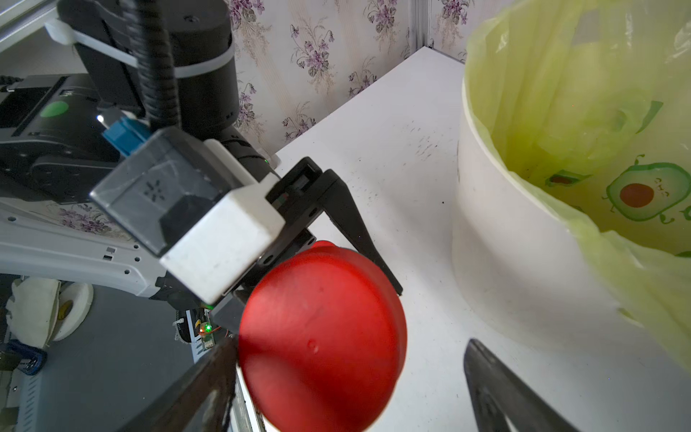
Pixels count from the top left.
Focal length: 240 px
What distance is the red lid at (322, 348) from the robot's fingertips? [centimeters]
1.4 cm.
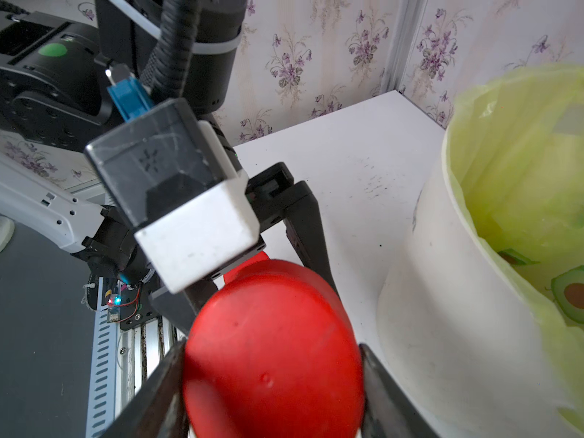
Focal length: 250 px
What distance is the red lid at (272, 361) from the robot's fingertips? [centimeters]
1.7 cm.
